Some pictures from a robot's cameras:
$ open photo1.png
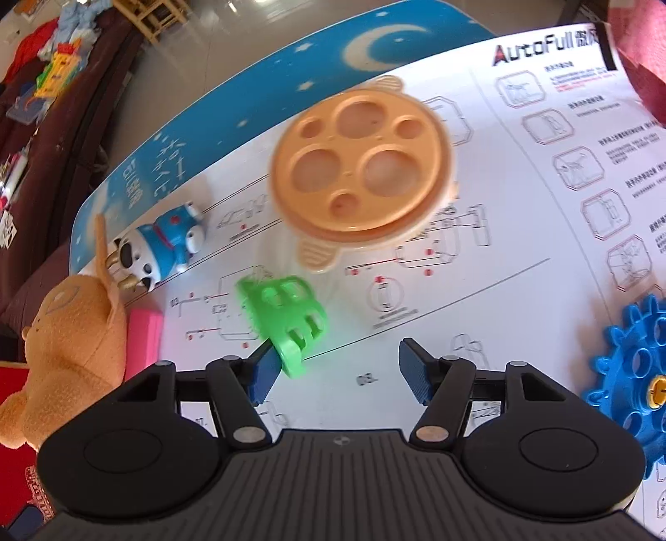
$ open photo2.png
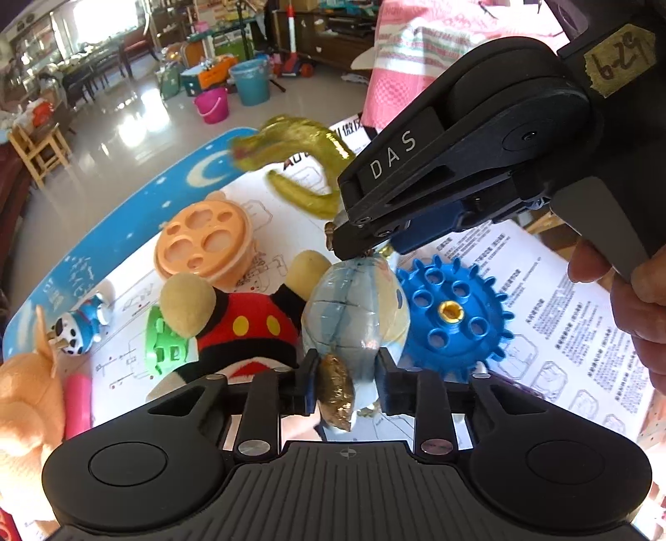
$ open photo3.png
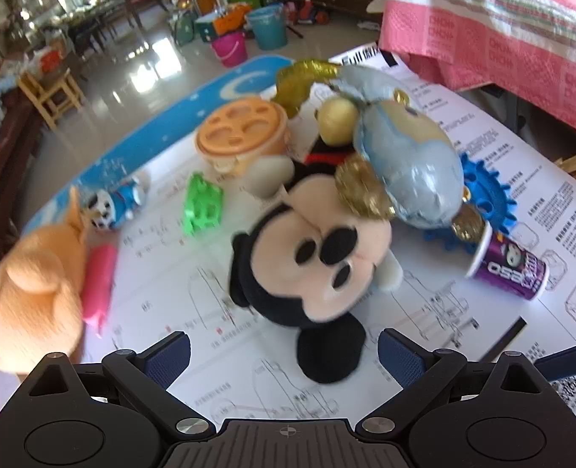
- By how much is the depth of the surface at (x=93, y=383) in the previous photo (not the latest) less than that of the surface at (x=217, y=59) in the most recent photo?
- 157.2 cm
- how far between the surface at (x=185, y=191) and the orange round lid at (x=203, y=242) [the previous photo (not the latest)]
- approx. 19.1 cm
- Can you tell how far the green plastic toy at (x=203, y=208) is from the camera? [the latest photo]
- approx. 29.5 cm
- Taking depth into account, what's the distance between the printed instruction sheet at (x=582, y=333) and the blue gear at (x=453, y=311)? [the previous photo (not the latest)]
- approx. 15.6 cm
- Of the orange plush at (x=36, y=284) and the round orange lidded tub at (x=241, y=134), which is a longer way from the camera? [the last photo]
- the round orange lidded tub
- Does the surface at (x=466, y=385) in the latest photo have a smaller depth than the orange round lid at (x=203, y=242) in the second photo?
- yes
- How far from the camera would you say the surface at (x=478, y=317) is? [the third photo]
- approx. 22.3 cm
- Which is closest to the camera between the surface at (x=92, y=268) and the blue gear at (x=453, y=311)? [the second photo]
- the blue gear at (x=453, y=311)
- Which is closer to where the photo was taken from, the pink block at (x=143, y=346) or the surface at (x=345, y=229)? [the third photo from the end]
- the surface at (x=345, y=229)
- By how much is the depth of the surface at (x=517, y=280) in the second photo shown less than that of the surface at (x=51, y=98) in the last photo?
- 156.6 cm
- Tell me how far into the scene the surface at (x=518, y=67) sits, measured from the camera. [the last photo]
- approx. 25.7 cm
